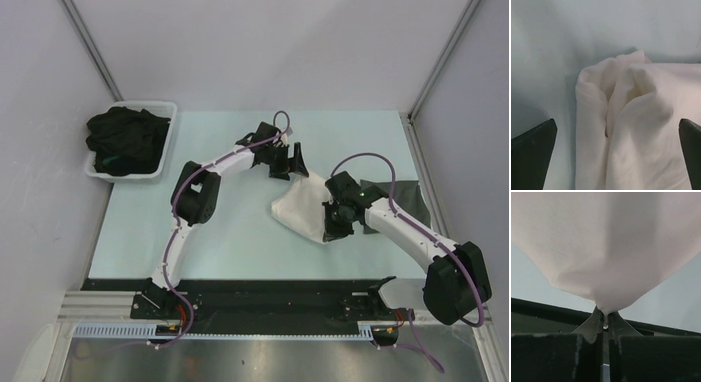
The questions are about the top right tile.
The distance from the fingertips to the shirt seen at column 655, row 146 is 3.8 centimeters.
